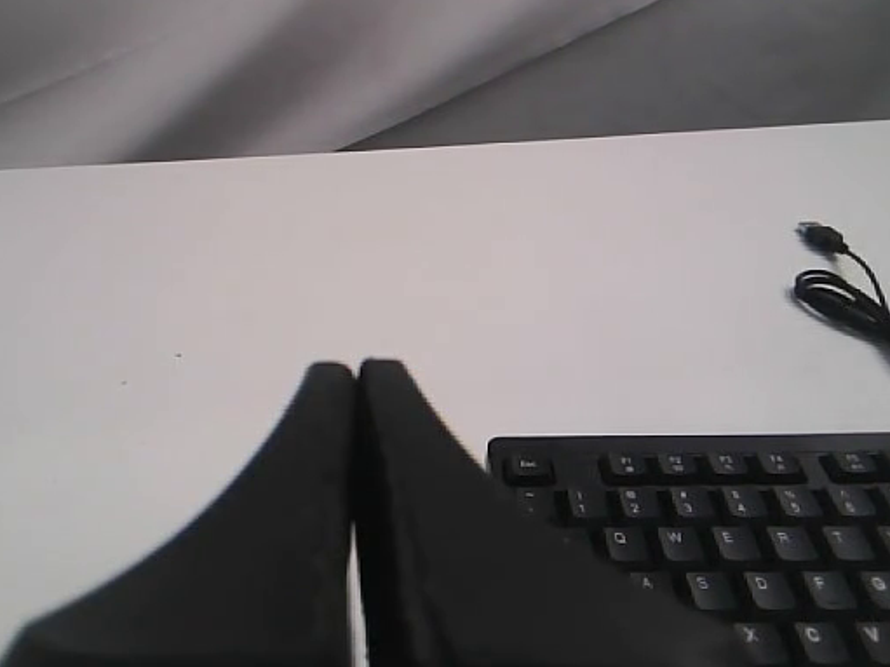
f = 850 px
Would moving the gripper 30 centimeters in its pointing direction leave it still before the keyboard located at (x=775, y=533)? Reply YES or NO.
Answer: NO.
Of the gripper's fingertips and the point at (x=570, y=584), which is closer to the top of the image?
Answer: The gripper's fingertips are nearer the top of the image than the point at (x=570, y=584).
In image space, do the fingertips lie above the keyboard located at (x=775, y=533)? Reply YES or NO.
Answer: YES.
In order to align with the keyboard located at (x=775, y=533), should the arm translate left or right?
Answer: Right, that's it.
